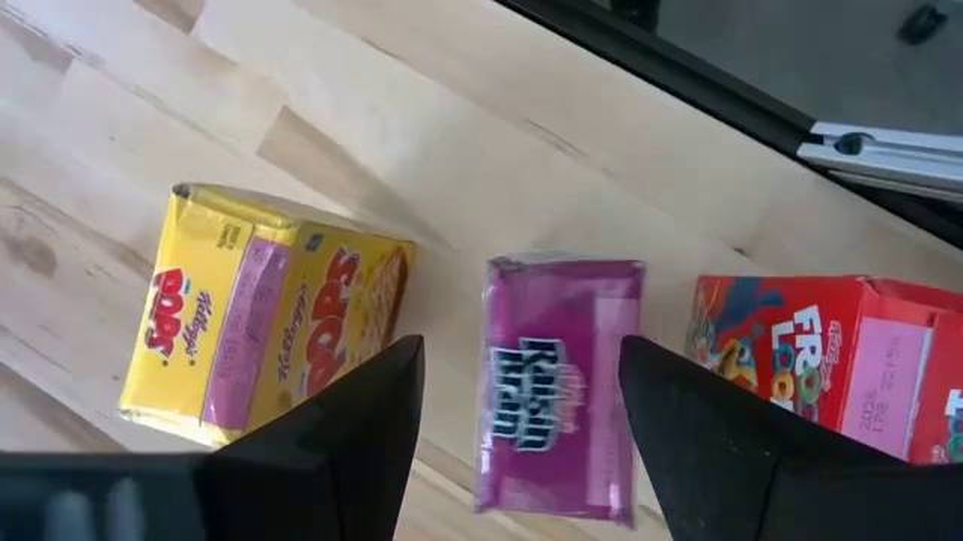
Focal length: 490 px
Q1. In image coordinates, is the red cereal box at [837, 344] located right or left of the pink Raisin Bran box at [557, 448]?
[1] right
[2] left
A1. [1] right

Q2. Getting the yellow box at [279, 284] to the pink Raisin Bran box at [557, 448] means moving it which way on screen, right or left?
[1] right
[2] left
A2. [1] right

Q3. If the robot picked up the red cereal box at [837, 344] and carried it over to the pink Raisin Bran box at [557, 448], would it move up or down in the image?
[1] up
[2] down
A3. [2] down

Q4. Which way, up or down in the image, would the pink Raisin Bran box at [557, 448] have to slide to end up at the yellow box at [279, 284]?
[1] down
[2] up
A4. [2] up

